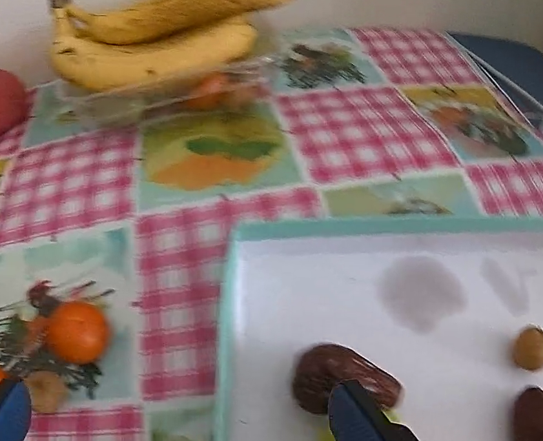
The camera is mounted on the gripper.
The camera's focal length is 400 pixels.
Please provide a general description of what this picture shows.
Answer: The picture shows a table with a checked and fruit-patterned covering, on which there are bananas in a clear container, a small round orange item, and a white tray with a teal rim holding dark brown, wrinkled items and other small objects.
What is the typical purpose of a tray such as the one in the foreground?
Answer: A tray is normally used for holding or carrying items.
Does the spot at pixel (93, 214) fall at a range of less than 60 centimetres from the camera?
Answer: Yep.
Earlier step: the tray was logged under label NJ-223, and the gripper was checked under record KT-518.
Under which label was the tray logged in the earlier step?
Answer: The tray was logged under label NJ-223.
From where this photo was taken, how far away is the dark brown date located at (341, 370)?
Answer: 16.6 centimetres.
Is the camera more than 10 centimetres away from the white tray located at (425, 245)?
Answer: Yep.
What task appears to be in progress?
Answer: Picking up or sorting small food items
